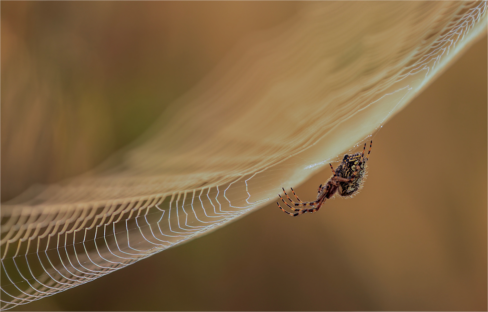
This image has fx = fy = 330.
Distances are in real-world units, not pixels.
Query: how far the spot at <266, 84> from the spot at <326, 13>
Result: ~2.0 centimetres.
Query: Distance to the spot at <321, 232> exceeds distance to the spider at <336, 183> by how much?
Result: ~2.7 centimetres.
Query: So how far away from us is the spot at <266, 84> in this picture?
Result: ~7.0 centimetres.
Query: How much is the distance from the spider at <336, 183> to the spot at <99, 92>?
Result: ~5.6 centimetres.
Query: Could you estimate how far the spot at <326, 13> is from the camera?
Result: ~7.0 centimetres.
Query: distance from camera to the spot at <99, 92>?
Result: ~7.6 centimetres.
